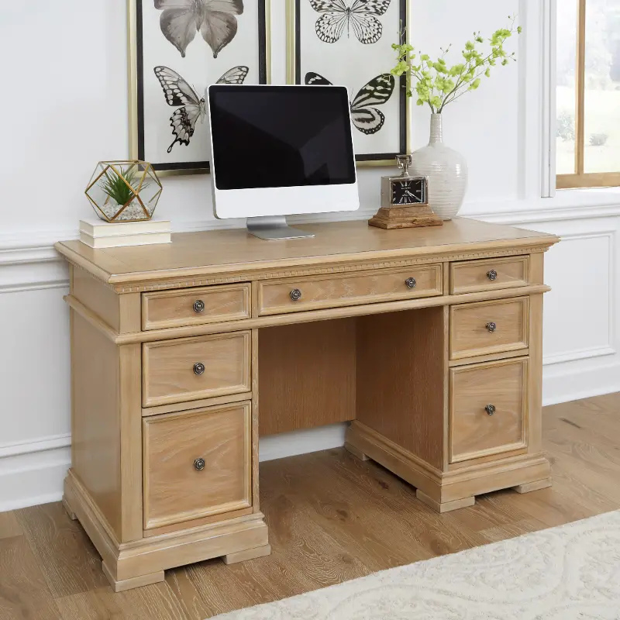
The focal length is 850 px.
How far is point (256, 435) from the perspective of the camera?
86.0 inches

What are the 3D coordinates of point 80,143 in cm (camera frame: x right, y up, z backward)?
(-65, 47, -242)

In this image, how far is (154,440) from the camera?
206 cm

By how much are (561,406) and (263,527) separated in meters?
1.61

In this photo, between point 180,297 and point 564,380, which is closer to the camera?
point 180,297

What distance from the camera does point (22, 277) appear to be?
2.40 m

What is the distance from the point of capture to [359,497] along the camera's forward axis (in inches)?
101

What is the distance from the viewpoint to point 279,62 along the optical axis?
262 centimetres

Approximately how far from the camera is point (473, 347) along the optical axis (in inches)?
96.7

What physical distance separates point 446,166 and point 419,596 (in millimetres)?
1357

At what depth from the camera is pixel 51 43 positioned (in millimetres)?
2332

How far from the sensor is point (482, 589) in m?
2.02

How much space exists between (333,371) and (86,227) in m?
0.99

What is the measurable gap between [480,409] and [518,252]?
0.47 metres

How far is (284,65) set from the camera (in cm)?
263

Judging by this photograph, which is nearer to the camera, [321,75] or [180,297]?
[180,297]

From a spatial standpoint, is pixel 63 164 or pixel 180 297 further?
pixel 63 164

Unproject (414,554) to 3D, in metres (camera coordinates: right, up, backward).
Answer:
(0.27, -0.64, -2.21)

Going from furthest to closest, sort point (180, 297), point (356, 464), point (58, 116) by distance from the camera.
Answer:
point (356, 464)
point (58, 116)
point (180, 297)

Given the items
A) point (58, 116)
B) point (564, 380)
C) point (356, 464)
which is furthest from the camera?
point (564, 380)

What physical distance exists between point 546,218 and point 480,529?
4.52ft

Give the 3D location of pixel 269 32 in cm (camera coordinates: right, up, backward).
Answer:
(-12, 84, -256)

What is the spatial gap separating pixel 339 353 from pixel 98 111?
1.09 meters
